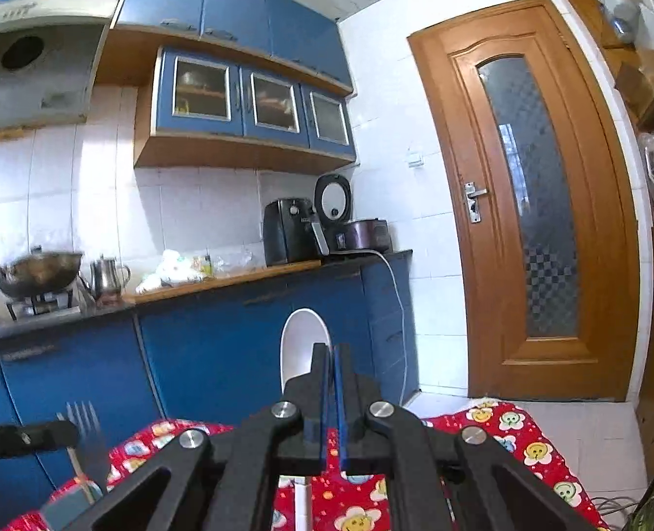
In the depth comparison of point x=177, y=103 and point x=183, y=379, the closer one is point x=183, y=379.
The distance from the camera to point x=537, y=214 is 1.010 metres.
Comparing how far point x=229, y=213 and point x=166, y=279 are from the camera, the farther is point x=229, y=213.
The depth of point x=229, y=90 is 1.012 metres.
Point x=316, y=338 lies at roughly 0.128 metres from the camera.
